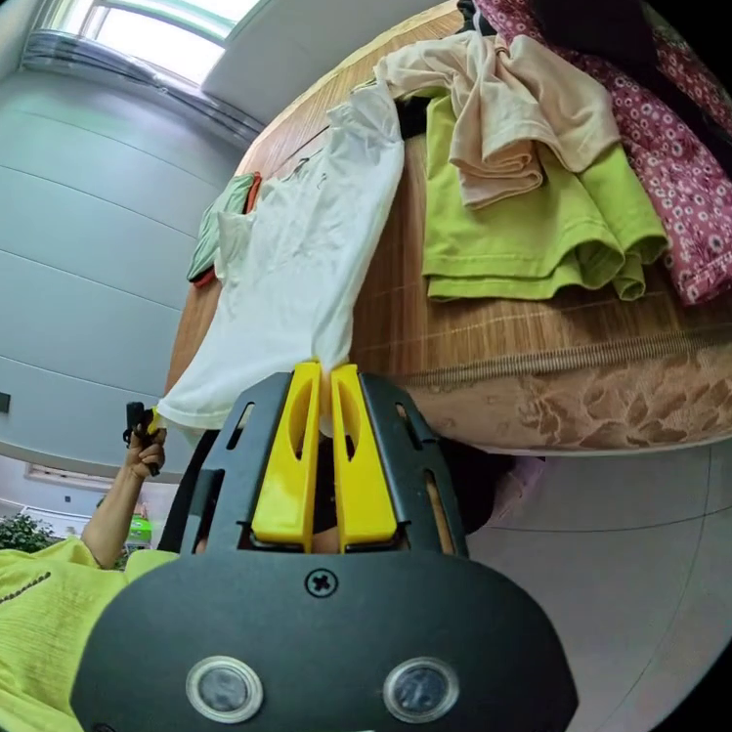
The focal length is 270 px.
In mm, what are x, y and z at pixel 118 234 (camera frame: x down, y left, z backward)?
(-820, 1437, -1075)

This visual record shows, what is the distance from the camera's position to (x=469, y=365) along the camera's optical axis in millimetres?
224

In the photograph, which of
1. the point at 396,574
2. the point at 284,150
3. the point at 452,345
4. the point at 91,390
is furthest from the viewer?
the point at 91,390

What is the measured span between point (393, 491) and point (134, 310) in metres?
1.748

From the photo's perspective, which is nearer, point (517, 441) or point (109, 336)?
point (517, 441)

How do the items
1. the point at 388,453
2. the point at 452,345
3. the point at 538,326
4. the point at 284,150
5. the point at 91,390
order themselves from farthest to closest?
1. the point at 91,390
2. the point at 284,150
3. the point at 452,345
4. the point at 538,326
5. the point at 388,453

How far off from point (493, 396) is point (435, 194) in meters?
0.229

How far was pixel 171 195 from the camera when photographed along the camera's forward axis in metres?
1.342

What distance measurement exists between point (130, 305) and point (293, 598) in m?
1.762

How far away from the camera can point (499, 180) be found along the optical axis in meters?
0.221

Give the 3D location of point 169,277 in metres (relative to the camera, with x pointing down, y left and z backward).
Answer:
(-0.567, 1.192, -1.347)

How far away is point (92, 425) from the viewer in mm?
925

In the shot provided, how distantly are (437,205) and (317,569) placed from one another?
32.9 cm

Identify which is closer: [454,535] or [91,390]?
[454,535]

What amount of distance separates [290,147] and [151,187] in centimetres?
135.4

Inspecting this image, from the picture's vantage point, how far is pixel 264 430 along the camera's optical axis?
0.262 ft

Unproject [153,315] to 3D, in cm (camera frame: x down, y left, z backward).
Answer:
(-31.2, 122.4, -126.3)

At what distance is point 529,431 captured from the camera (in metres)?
0.229

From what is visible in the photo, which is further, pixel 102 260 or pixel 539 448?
pixel 102 260

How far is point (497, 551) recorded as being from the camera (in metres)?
0.569

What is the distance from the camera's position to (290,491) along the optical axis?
0.065 m

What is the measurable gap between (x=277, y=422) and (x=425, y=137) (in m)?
0.480

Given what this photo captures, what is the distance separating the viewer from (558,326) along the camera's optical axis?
184 mm
